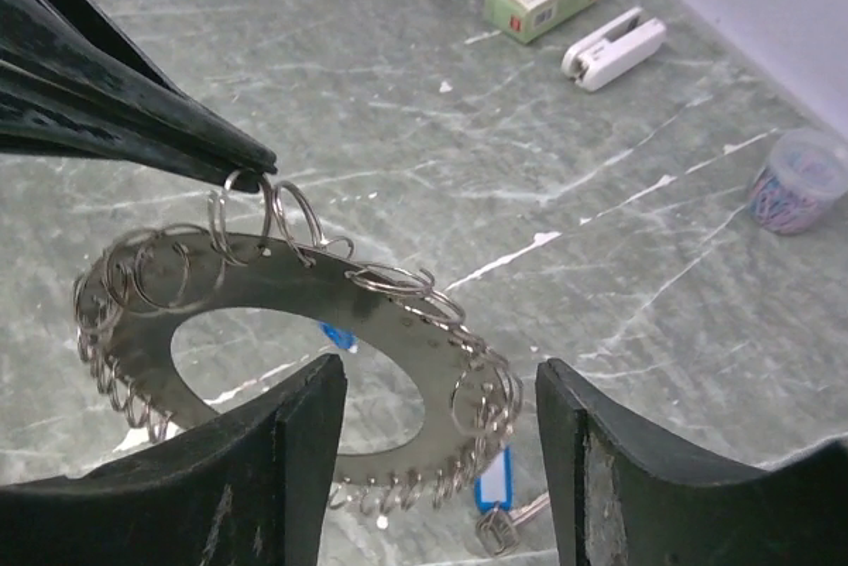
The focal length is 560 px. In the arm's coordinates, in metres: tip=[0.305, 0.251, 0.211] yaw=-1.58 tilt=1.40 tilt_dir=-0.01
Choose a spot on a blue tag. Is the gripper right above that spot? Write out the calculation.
Blue tag: pixel (494, 490)
Spot straight below the gripper: (449, 380)
Gap right in the image ≈ 0.029 m
Gap up in the image ≈ 0.004 m
Image right, in the arm's axes = (cos(yaw), sin(yaw)) = (cos(-1.58), sin(-1.58)) = (-0.009, -1.000)
Image up, in the arm's axes = (-sin(yaw), cos(yaw)) = (1.000, -0.009)
Move = gap right · image right + gap up · image up = 0.029 · (-0.009, -1.000) + 0.004 · (1.000, -0.009) = (0.004, -0.029) m
Goal = tip + move = (0.305, 0.251) + (0.004, -0.029) = (0.309, 0.222) m
Length of the move = √(0.004² + (-0.029)²) = 0.029 m
Lined up (within 0.02 m)? 0.029 ≥ 0.02, so no
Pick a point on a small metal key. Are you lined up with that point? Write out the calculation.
Small metal key: pixel (497, 528)
Spot straight below the gripper: (449, 380)
Gap right in the image ≈ 0.031 m
Gap up in the image ≈ -0.017 m
Image right, in the arm's axes = (cos(yaw), sin(yaw)) = (cos(-1.58), sin(-1.58)) = (-0.009, -1.000)
Image up, in the arm's axes = (-sin(yaw), cos(yaw)) = (1.000, -0.009)
Move = gap right · image right + gap up · image up = 0.031 · (-0.009, -1.000) + (-0.017) · (1.000, -0.009) = (-0.017, -0.031) m
Goal = tip + move = (0.305, 0.251) + (-0.017, -0.031) = (0.288, 0.220) m
Length of the move = √((-0.017)² + (-0.031)²) = 0.035 m
Lined up (within 0.02 m)? 0.035 ≥ 0.02, so no
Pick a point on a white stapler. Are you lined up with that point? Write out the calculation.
White stapler: pixel (625, 41)
Spot straight below the gripper: (449, 380)
Gap right in the image ≈ 0.152 m
Gap up in the image ≈ 0.383 m
Image right, in the arm's axes = (cos(yaw), sin(yaw)) = (cos(-1.58), sin(-1.58)) = (-0.009, -1.000)
Image up, in the arm's axes = (-sin(yaw), cos(yaw)) = (1.000, -0.009)
Move = gap right · image right + gap up · image up = 0.152 · (-0.009, -1.000) + 0.383 · (1.000, -0.009) = (0.382, -0.155) m
Goal = tip + move = (0.305, 0.251) + (0.382, -0.155) = (0.687, 0.096) m
Length of the move = √(0.382² + (-0.155)²) = 0.412 m
Lined up (within 0.02 m)? 0.412 ≥ 0.02, so no
